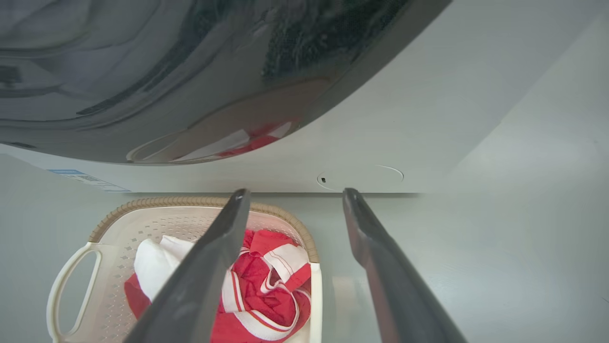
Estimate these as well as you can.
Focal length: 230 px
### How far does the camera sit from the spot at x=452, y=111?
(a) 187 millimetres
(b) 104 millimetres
(a)

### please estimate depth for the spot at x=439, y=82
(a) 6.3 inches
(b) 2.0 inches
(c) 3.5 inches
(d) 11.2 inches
(a)

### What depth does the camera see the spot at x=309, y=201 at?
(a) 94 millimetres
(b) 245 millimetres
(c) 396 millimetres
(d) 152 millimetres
(c)

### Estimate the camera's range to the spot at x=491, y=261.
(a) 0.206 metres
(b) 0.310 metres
(b)

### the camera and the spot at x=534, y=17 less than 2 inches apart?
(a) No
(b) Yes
(a)

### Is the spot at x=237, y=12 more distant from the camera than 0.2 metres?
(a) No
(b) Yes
(a)

